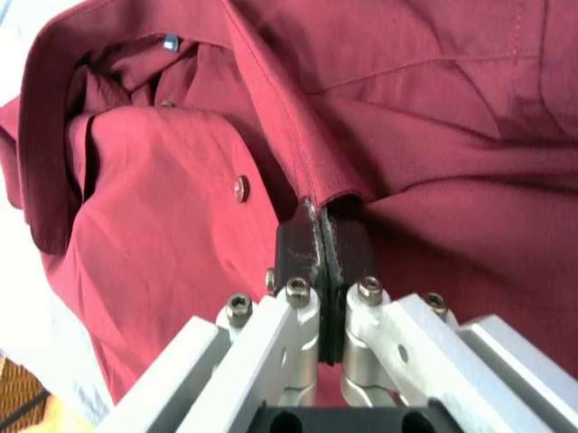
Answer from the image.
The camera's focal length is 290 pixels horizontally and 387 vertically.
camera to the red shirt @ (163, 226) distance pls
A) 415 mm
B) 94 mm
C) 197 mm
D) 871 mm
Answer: C)
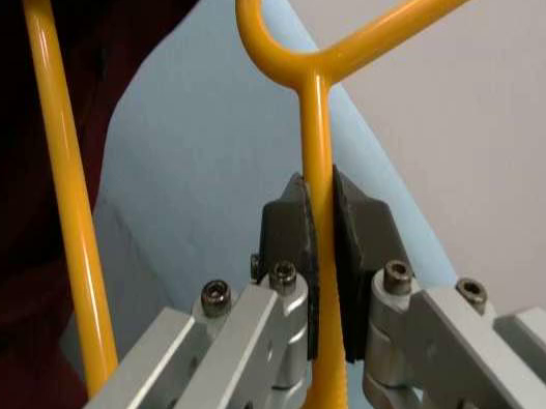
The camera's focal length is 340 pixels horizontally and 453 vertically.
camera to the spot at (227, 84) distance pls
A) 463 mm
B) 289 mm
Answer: A)
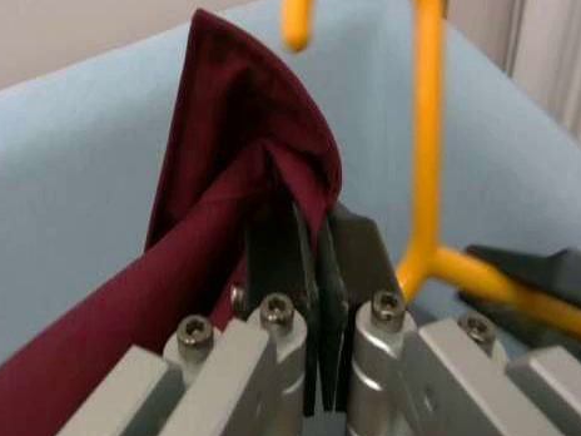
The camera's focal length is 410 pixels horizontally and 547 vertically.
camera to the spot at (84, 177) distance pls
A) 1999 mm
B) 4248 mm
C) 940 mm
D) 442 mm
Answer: D)
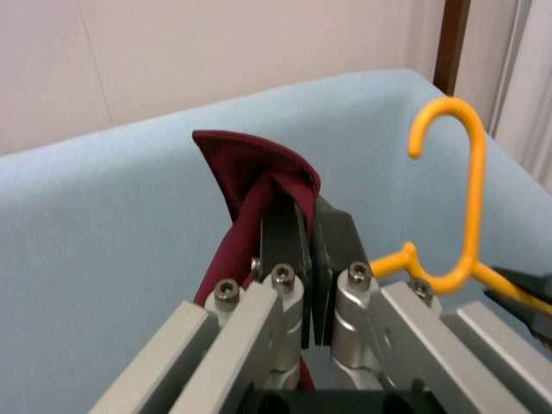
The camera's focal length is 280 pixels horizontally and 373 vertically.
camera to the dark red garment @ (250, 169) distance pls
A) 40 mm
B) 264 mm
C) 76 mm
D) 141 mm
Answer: D)
